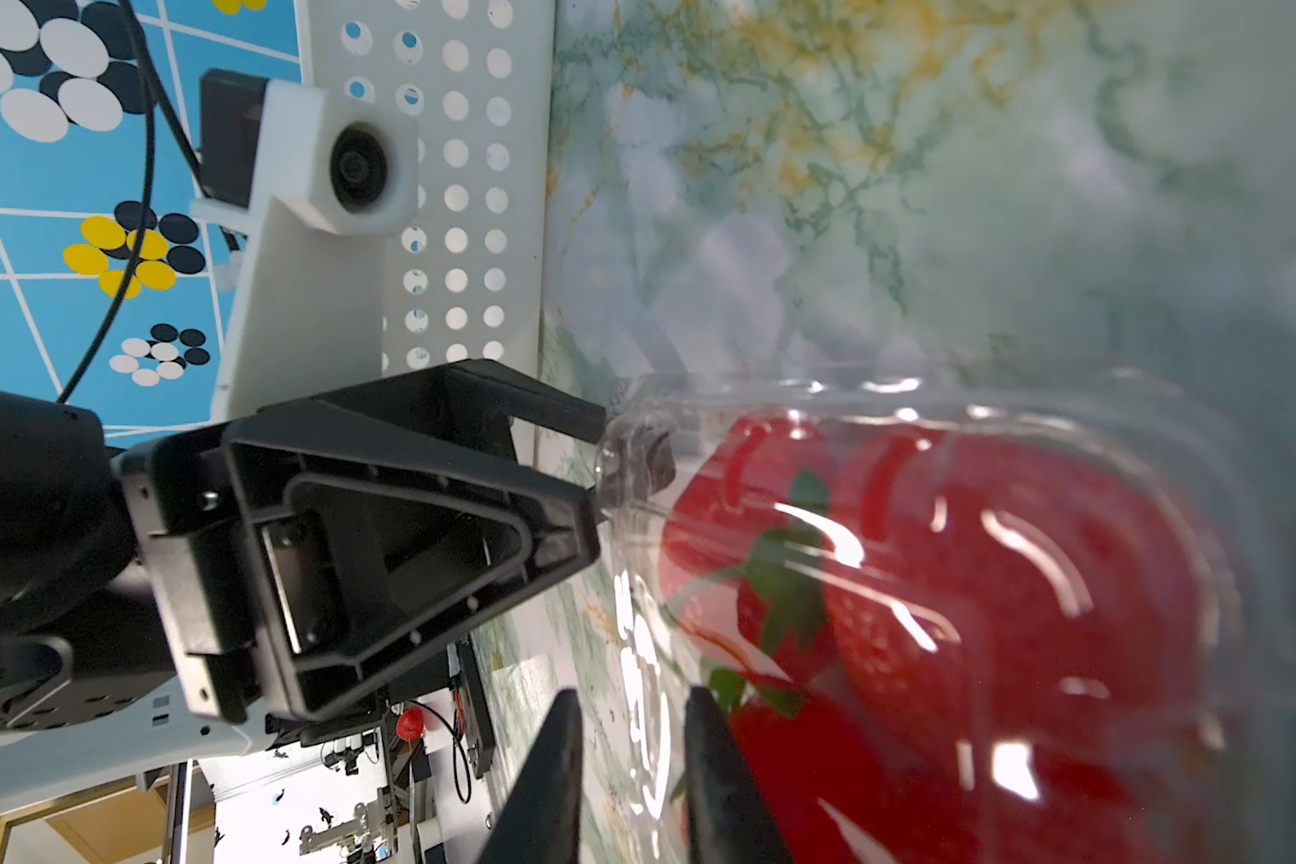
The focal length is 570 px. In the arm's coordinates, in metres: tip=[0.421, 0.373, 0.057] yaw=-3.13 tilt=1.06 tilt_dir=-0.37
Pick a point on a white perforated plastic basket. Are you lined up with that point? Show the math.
White perforated plastic basket: pixel (425, 20)
Spot straight below the gripper: (620, 720)
Offset right in the image ≈ -0.134 m
Offset up in the image ≈ 0.154 m
Image right, in the arm's axes = (cos(yaw), sin(yaw)) = (cos(-3.13), sin(-3.13)) = (-1.000, -0.012)
Image up, in the arm's axes = (-sin(yaw), cos(yaw)) = (0.012, -1.000)
Move = offset right * image right + offset up * image up = -0.134 * (-1.000, -0.012) + 0.154 * (0.012, -1.000) = (0.136, -0.152) m
Goal = tip + move = (0.421, 0.373) + (0.136, -0.152) = (0.557, 0.221) m
Length of the move = sqrt(0.136^2 + (-0.152)^2) = 0.204 m
Lined up (within 0.02 m)? 0.204 >= 0.02, so no
